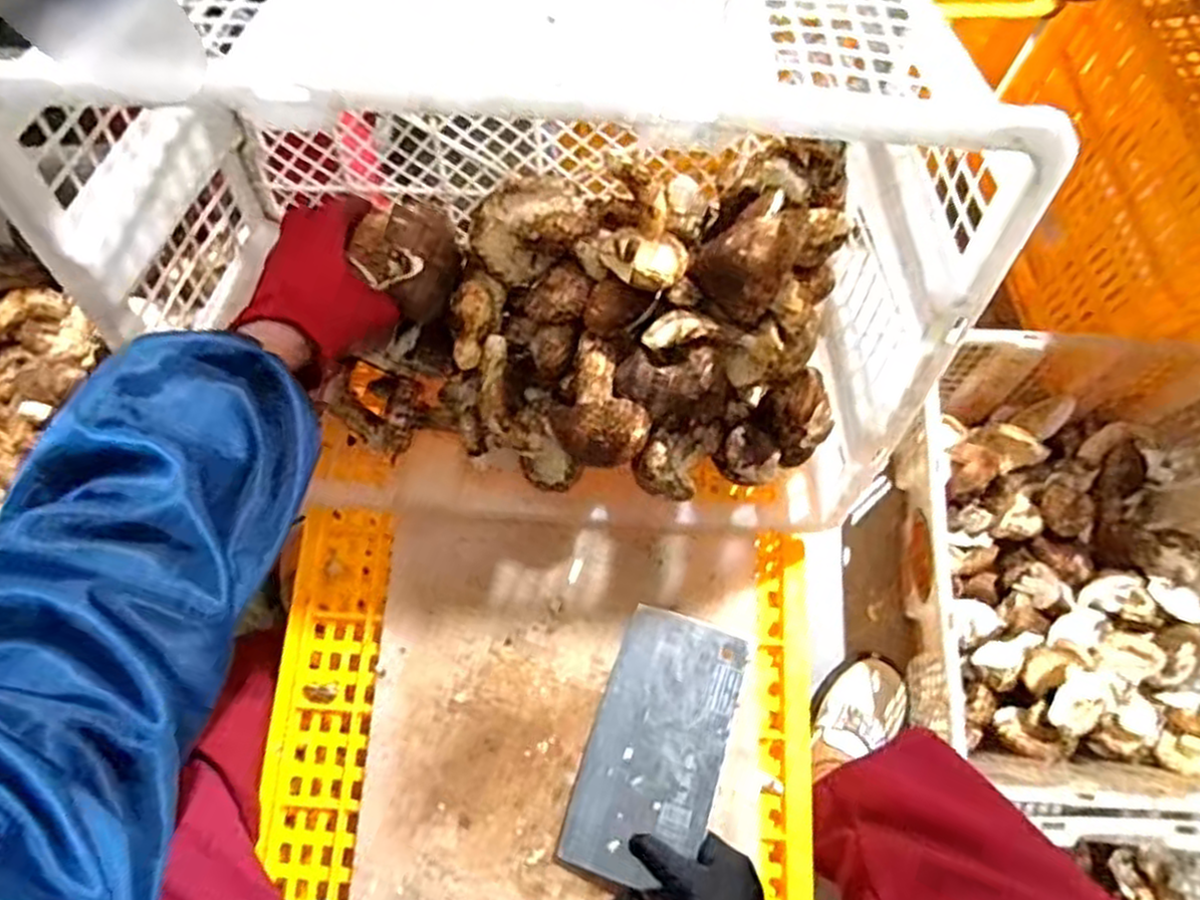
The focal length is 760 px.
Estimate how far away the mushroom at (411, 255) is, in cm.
51.9
